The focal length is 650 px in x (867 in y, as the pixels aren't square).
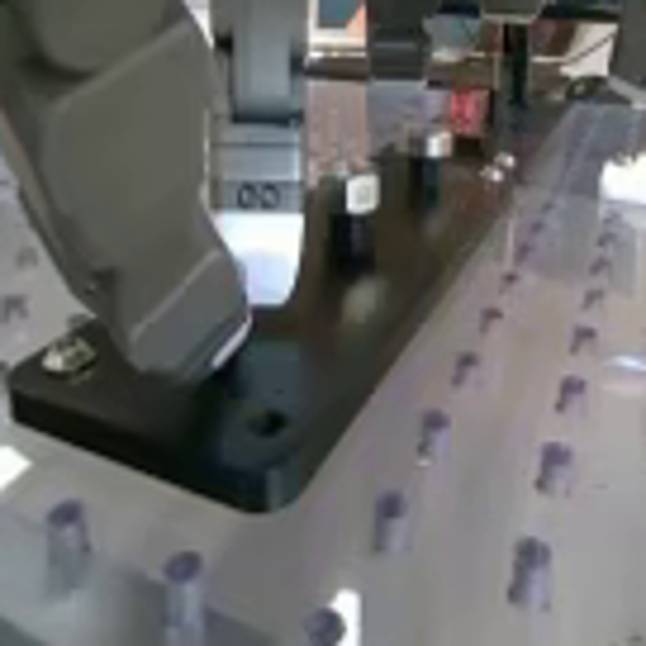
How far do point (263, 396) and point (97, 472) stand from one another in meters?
0.032

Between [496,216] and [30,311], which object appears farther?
[496,216]

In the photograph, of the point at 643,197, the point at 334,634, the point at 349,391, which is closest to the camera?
the point at 334,634

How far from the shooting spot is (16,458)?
13.1cm

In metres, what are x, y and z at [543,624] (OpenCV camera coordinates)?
(0.032, 0.033, 0.094)

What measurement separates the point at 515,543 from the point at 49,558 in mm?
74

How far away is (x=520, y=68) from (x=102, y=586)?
1.242 ft

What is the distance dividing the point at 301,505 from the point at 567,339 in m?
0.082

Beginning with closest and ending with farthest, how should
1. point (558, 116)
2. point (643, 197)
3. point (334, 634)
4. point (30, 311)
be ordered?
point (334, 634)
point (30, 311)
point (643, 197)
point (558, 116)

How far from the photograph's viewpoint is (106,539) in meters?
0.112

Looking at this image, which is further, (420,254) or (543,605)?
(420,254)

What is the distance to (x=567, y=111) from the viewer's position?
0.416 metres

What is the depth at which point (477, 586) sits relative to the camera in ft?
0.329

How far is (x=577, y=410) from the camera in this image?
0.137 m

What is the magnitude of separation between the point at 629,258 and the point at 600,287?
0.026 metres

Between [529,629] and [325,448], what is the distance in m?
0.045

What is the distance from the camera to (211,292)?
101 millimetres

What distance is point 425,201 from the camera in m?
0.233

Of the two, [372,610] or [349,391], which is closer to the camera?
[372,610]

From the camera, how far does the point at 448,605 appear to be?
0.319 ft

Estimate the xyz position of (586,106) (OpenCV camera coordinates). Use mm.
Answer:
(185, -114, 435)

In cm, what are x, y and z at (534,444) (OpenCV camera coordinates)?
(4.2, 1.8, 12.8)

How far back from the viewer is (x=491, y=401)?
5.52 inches
